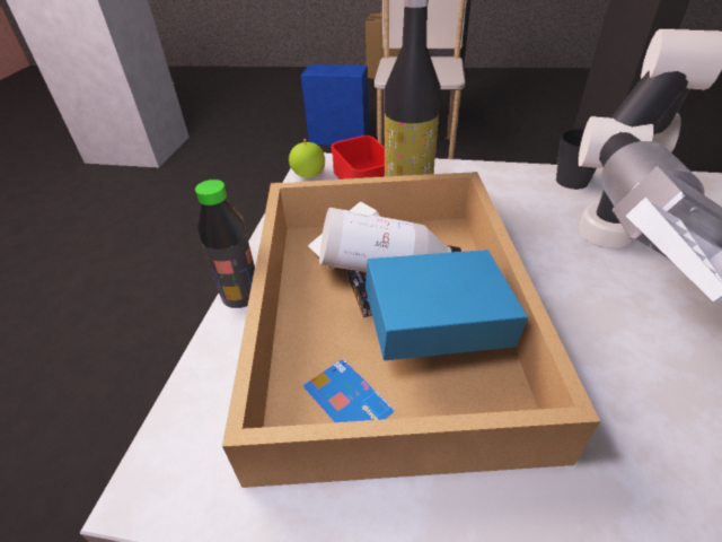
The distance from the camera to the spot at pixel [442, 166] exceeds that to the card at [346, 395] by 358 millimetres.
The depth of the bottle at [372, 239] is 505 millimetres.
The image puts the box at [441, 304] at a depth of 448 millimetres.
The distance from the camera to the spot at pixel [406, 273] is 480 millimetres.
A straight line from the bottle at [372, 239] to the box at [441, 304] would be 110 millimetres long.
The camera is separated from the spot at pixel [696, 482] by 396 millimetres.
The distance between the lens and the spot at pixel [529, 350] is 465 millimetres.
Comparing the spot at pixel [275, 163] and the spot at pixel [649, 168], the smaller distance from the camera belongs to the spot at pixel [649, 168].
